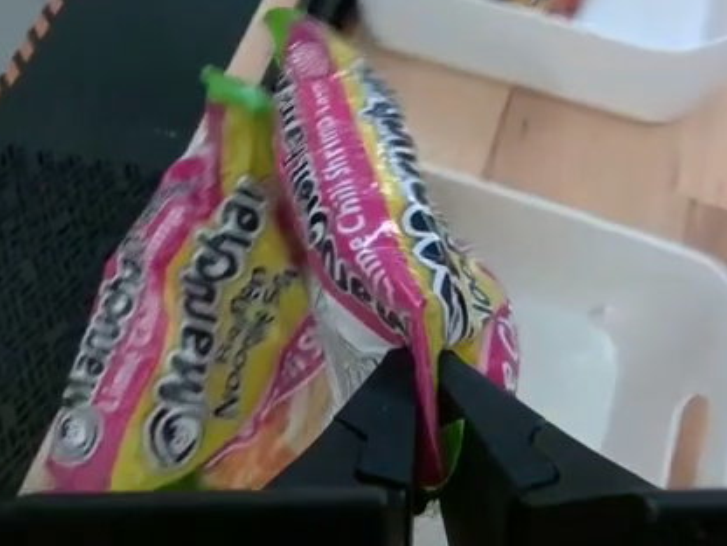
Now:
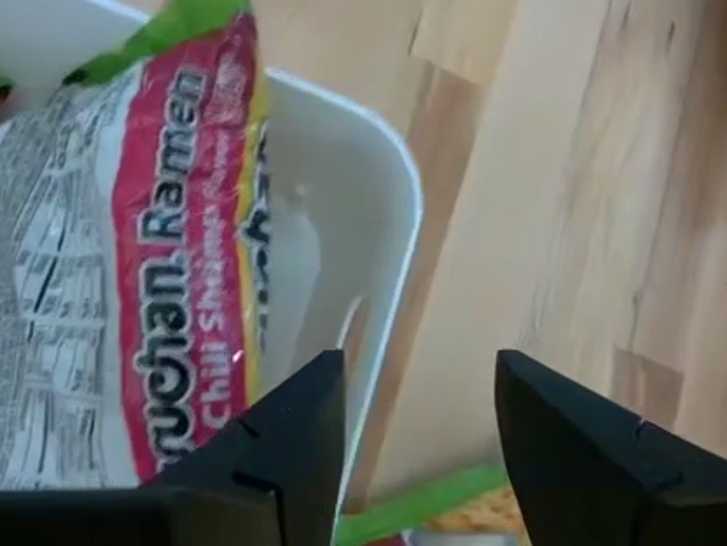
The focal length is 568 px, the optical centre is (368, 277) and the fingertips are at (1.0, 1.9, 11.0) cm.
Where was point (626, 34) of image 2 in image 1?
out of view
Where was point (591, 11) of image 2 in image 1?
out of view
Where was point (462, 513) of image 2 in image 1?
out of view
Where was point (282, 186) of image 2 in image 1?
[585, 306]
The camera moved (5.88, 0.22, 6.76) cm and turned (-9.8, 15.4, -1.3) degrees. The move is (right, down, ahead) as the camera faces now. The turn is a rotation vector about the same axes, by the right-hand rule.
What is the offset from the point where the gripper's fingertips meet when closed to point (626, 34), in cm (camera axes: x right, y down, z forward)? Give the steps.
In image 1: out of view, so can't triangulate
Depth by eye: about 26.9 cm
Right of the camera: about 12.4 cm
Down from the camera: about -11.7 cm
From the fingertips = (right, down, depth) - fingertips = (12.4, -11.7, 26.9) - (1.0, 1.9, 11.0) = (11.4, -13.6, 15.9) cm
Between the fingers? no
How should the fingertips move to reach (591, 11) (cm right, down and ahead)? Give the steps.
In image 1: out of view, so can't triangulate
Depth by eye: about 26.5 cm
Right of the camera = (x - centre x) * depth / focal length = (591 - 368) * 26.5 / 568 = 10.4 cm
Down from the camera = (y - centre y) * depth / focal length = (11 - 277) * 26.5 / 568 = -12.4 cm
From the fingertips = (right, down, depth) - fingertips = (10.4, -12.4, 26.5) - (1.0, 1.9, 11.0) = (9.4, -14.3, 15.5) cm
Between the fingers? no
